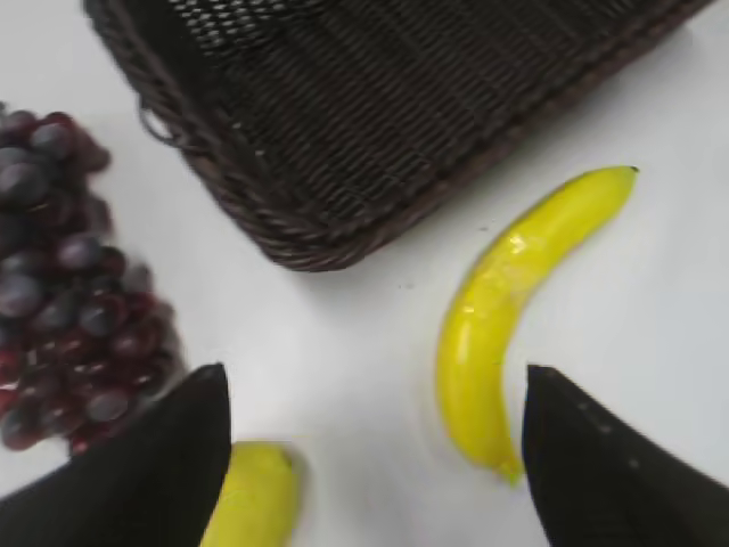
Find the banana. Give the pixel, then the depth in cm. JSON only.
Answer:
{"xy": [507, 309], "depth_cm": 30.7}

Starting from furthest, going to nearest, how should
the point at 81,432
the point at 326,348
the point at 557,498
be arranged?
the point at 326,348 > the point at 81,432 > the point at 557,498

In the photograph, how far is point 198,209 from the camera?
31.6cm

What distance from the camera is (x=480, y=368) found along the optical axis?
29.4 cm

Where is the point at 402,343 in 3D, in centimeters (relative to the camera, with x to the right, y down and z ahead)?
(2.1, 4.8, 30.1)

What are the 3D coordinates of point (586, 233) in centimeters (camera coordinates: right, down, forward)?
(12.8, -1.2, 32.6)

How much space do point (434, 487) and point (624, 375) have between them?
0.402ft

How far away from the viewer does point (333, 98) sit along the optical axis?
1.121 feet

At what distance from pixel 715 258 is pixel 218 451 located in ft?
1.06

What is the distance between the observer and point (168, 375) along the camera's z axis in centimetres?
27.3

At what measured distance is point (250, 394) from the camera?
0.954 feet

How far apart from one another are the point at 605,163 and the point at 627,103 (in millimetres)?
45

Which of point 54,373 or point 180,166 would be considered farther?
point 180,166

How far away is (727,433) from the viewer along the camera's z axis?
0.31 metres

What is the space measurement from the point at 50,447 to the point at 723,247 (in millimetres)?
384

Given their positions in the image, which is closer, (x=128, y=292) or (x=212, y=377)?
(x=212, y=377)

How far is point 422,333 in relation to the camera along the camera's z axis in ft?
1.00

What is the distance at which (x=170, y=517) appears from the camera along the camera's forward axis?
89 millimetres
